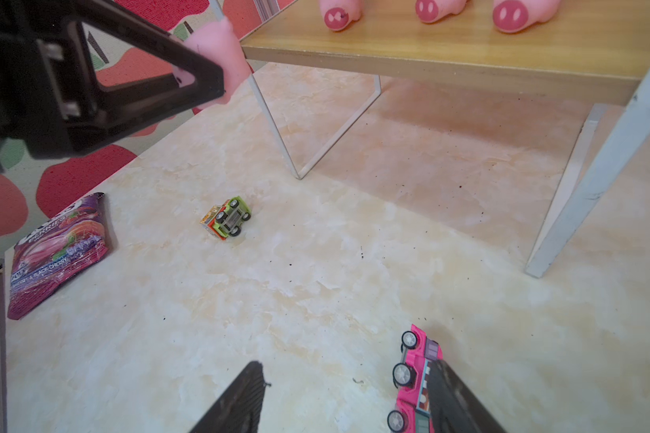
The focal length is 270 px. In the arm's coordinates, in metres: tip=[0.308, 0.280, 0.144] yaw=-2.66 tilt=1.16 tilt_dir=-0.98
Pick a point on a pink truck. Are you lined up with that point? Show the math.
Pink truck: at (412, 392)
Spot straight below the gripper: (386, 419)
Gap right in the image ≈ 0.021 m
Gap up in the image ≈ 0.012 m
Image right, in the arm's axes = (cos(yaw), sin(yaw)) = (cos(-2.66), sin(-2.66)) = (-0.886, -0.463)
Image up, in the arm's axes = (-sin(yaw), cos(yaw)) = (0.463, -0.886)
Move = gap right * image right + gap up * image up = 0.021 * (-0.886, -0.463) + 0.012 * (0.463, -0.886) = (-0.013, -0.020) m
Goal = tip + move = (0.308, 0.280) + (-0.013, -0.020) = (0.295, 0.260) m
Length of the move = sqrt((-0.013)^2 + (-0.020)^2) = 0.024 m
Lined up (within 0.02 m)? 0.024 >= 0.02, so no
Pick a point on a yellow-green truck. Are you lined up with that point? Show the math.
Yellow-green truck: at (228, 217)
Spot straight below the gripper: (386, 419)
Gap right in the image ≈ -0.173 m
Gap up in the image ≈ 0.192 m
Image right, in the arm's axes = (cos(yaw), sin(yaw)) = (cos(-2.66), sin(-2.66)) = (-0.886, -0.463)
Image up, in the arm's axes = (-sin(yaw), cos(yaw)) = (0.463, -0.886)
Move = gap right * image right + gap up * image up = -0.173 * (-0.886, -0.463) + 0.192 * (0.463, -0.886) = (0.242, -0.090) m
Goal = tip + move = (0.308, 0.280) + (0.242, -0.090) = (0.550, 0.190) m
Length of the move = sqrt(0.242^2 + (-0.090)^2) = 0.258 m
Lined up (within 0.02 m)? 0.258 >= 0.02, so no
